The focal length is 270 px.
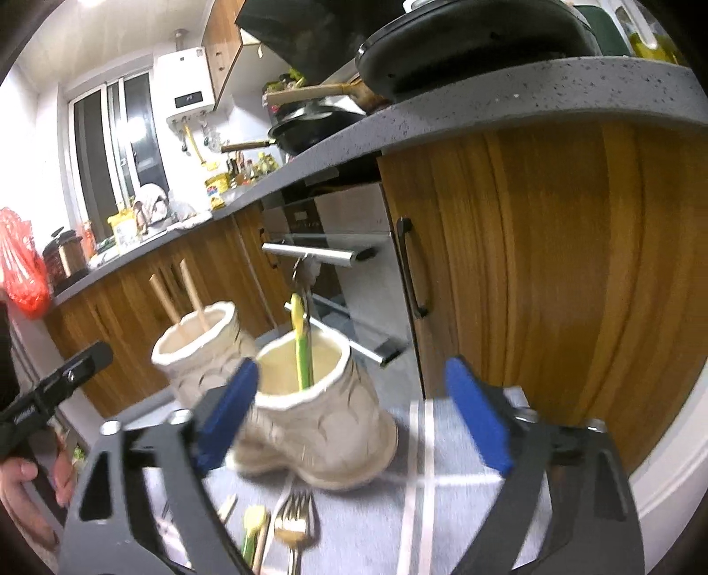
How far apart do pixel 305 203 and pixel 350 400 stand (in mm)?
483

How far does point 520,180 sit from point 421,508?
0.963ft

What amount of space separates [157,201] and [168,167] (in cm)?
33.4

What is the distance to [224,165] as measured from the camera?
4.815 ft

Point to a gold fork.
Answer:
(294, 523)

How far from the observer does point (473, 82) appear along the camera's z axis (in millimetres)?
163

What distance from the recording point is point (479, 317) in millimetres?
320

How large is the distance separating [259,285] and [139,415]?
1.03 metres

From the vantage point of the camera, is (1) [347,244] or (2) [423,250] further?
(1) [347,244]

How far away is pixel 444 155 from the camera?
0.26 m

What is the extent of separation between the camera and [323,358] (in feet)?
0.66

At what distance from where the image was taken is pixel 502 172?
21.5cm

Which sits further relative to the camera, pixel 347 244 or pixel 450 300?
pixel 347 244

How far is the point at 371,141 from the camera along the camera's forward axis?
0.30 meters

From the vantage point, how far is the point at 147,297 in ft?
3.34

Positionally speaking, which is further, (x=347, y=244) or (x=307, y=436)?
(x=347, y=244)

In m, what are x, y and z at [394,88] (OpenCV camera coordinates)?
(0.048, -0.220, 0.235)

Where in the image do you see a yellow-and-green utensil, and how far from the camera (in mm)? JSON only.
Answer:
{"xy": [301, 345], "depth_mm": 202}

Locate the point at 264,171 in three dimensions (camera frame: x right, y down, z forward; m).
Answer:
(-0.506, -0.701, 1.439)
